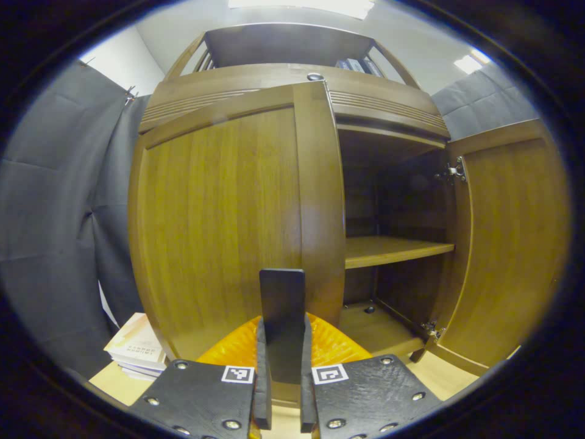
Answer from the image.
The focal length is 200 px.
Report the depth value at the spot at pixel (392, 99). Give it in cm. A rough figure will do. ~27cm
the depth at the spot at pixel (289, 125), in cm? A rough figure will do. ~17cm
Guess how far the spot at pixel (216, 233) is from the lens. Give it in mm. ~189mm
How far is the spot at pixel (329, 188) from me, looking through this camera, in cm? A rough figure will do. ~15cm
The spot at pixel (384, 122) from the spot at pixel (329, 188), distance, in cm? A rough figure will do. ~23cm
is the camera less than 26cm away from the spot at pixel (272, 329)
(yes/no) yes
